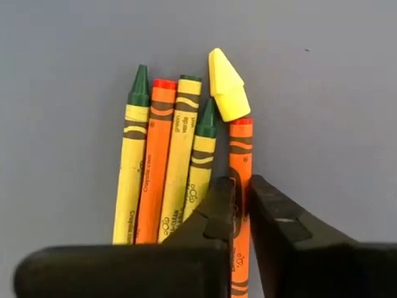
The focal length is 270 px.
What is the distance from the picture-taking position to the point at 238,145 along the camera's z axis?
0.100 meters

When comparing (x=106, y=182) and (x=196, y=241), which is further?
(x=106, y=182)

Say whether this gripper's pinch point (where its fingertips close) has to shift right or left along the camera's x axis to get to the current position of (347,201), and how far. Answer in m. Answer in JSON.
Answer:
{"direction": "right", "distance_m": 0.048}

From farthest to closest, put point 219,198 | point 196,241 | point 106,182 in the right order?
point 106,182
point 219,198
point 196,241

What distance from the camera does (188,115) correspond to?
0.317 feet

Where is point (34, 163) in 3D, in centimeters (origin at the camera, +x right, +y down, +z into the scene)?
(-5.9, 0.5, 10.1)

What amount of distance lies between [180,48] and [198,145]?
35 millimetres

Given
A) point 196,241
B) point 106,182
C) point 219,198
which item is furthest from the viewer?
point 106,182

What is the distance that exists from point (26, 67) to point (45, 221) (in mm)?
56

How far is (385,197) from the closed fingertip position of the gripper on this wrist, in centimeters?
6.6

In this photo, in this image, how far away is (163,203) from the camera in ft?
0.335

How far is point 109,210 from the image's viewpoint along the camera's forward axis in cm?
10.6

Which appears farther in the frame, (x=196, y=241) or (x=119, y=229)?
(x=119, y=229)

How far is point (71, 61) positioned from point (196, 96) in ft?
0.147

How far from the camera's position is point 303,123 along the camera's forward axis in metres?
0.105

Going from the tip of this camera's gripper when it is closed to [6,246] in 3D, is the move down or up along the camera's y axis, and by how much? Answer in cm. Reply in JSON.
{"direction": "down", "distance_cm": 1.9}

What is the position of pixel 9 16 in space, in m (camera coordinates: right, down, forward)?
(-0.062, -0.043, 0.092)

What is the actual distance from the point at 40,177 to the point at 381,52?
14.0 centimetres

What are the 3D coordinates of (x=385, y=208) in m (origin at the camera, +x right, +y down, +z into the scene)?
(0.084, 0.027, 0.115)

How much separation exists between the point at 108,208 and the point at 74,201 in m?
0.013

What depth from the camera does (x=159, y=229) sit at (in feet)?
0.342

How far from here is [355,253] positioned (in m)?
0.035

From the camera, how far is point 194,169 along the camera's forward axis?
0.329ft

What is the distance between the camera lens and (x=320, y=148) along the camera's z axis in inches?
4.24

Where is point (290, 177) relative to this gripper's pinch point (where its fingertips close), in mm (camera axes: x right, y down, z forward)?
(21, -6, 1)

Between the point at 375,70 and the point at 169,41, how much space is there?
0.082m
